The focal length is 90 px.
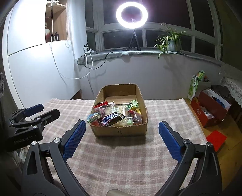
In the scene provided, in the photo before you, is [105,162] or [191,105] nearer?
[105,162]

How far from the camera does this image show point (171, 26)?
3.295ft

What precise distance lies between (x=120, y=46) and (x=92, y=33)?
501 millimetres

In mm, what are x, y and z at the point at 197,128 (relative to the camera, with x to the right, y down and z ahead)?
(268, 118, 233)

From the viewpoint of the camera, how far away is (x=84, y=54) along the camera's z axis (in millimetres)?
793

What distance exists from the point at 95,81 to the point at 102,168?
2.501ft

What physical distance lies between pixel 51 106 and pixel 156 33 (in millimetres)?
1550

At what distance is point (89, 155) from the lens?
0.21 m

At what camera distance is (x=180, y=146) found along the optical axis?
0.06 metres

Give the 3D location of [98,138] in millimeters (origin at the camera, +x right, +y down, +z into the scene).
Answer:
(-73, 135, 265)

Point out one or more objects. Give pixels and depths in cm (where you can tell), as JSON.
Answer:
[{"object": "red box", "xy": [210, 111]}, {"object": "checked tablecloth", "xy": [121, 158], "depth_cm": 20.2}, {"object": "green carton", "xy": [195, 84], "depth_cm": 63.0}, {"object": "potted plant", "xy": [170, 40], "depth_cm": 54.8}, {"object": "red sheet", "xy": [216, 139]}, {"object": "ring light", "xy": [131, 15]}]

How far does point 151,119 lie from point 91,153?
230 mm

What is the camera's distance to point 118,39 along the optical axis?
1.30 m

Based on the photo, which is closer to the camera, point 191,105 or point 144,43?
point 191,105

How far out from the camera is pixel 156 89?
2.594ft

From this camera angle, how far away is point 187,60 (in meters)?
0.61

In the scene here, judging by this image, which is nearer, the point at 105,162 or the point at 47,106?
the point at 105,162

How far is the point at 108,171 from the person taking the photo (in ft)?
0.55
